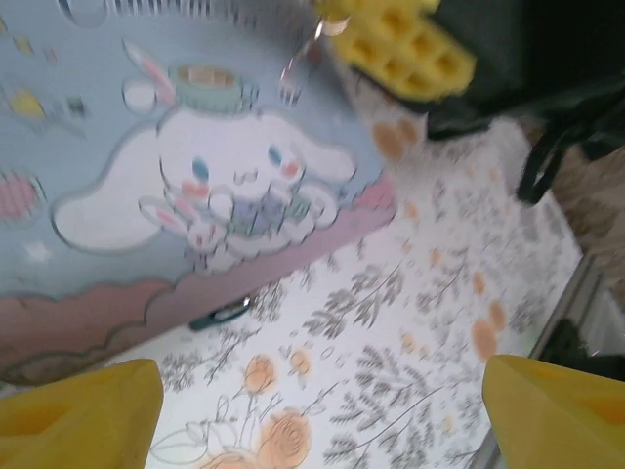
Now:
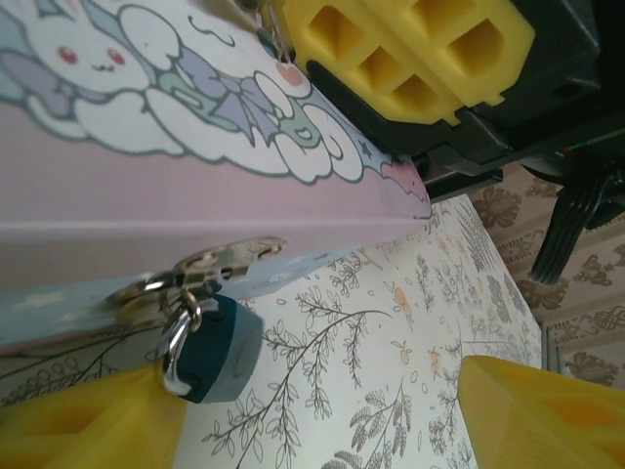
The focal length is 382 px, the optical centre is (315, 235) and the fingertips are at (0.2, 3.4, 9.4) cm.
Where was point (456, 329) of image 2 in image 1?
[465, 241]
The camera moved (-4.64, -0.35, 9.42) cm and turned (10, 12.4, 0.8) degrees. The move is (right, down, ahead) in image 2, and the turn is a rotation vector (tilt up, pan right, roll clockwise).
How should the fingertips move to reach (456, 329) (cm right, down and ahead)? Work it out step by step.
In image 1: (465, 241)
Lens distortion: small
Without the rotation = (465, 241) rotated by (-10, -12.4, -0.8) degrees = (378, 305)
Disparity in x = 378 − 456 = -78 px
Pixels from centre = 378 − 315 = 63 px
Depth = (focal length × move right − pixels from centre × move ahead) ÷ disparity = (382 × (-4.64) − 63 × 9.42) ÷ (-78) = (-1772.48 − 593.46) ÷ (-78) = -2365.94 ÷ (-78) = 30.3 cm
Right of the camera = (x − centre x) × depth ÷ focal length = (456 − 315) × 30.3 ÷ 382 = 11.2 cm
Down from the camera = (y − centre y) × depth ÷ focal length = (329 − 235) × 30.3 ÷ 382 = 7.5 cm
Offset = (right, down, depth) − fingertips = (11.2, 7.5, 30.3) − (0.2, 3.4, 9.4) = (11.0, 4.1, 20.9) cm
Would closing now pinch that exact spot? no
